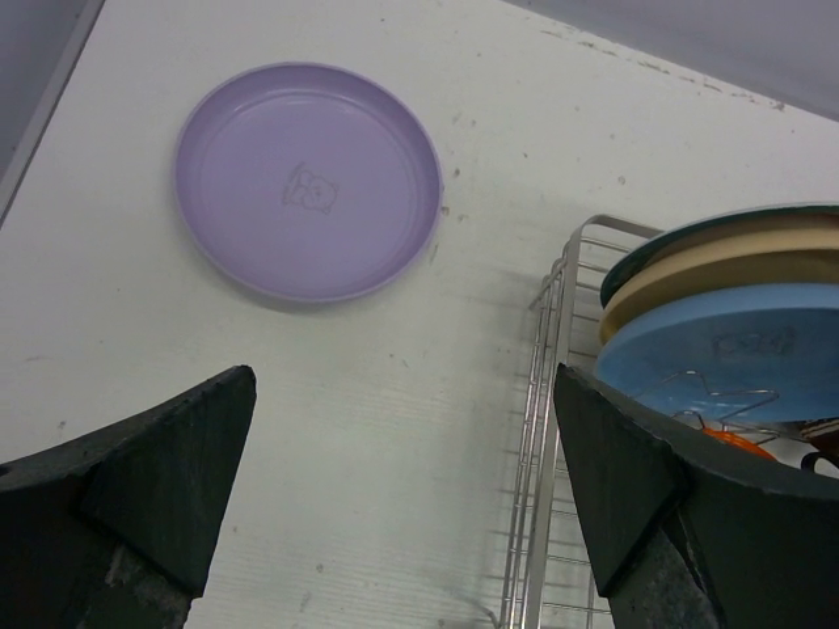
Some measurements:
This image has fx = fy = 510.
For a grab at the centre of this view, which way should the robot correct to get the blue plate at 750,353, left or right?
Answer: right
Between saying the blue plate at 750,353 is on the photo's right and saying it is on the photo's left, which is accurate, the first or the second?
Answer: the first
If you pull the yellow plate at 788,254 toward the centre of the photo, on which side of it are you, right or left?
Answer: left
